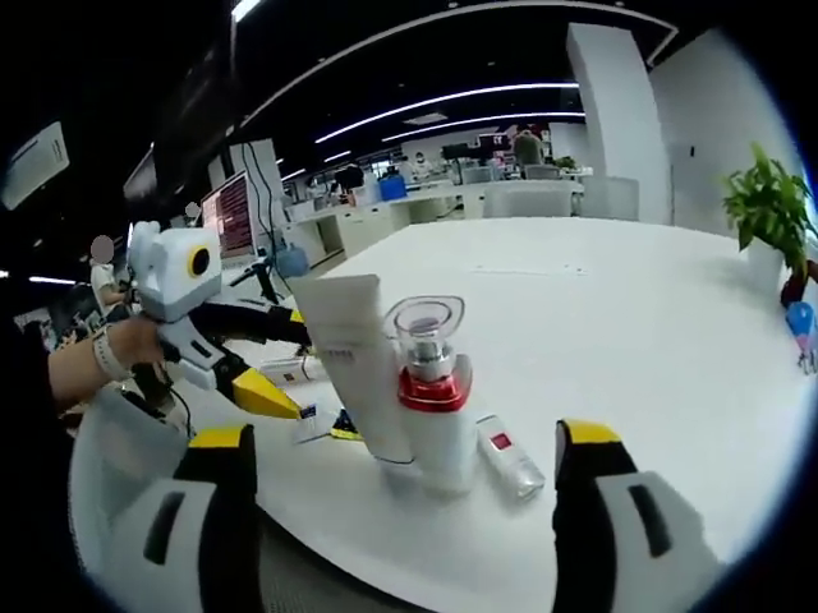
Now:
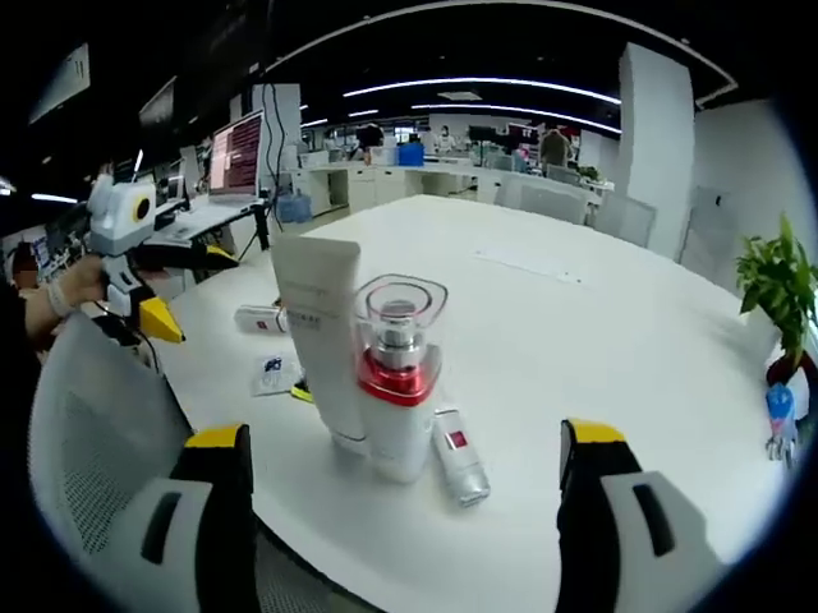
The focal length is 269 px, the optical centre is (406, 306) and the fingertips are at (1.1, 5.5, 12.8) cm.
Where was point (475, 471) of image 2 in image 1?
[524, 466]
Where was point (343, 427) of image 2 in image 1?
[390, 453]
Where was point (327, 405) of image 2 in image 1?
[372, 435]
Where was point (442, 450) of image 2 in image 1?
[490, 452]
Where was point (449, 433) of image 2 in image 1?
[491, 437]
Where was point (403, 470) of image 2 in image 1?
[455, 480]
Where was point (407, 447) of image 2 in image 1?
[455, 453]
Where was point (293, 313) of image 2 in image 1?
[326, 351]
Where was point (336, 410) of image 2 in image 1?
[382, 438]
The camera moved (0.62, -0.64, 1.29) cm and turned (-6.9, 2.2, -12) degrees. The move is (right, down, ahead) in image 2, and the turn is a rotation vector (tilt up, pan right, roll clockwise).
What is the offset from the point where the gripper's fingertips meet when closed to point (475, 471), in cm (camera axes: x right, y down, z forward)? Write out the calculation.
In image 1: (524, 466)
Lens distortion: too large to triangulate
Depth by eye ≈ 16.7 cm
Right of the camera ≈ 5.1 cm
Down from the camera ≈ 12.2 cm
From the fingertips = (right, down, depth) − fingertips = (5.1, 12.2, 16.7) − (1.1, 5.5, 12.8) = (4.0, 6.7, 3.9) cm
Between the fingers? no
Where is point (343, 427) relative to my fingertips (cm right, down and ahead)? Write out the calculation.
In image 1: (390, 453)
Lens distortion: too large to triangulate
Depth by eye ≈ 18.1 cm
Right of the camera ≈ -4.7 cm
Down from the camera ≈ 9.0 cm
From the fingertips = (right, down, depth) − fingertips = (-4.7, 9.0, 18.1) − (1.1, 5.5, 12.8) = (-5.8, 3.5, 5.3) cm
Between the fingers? no
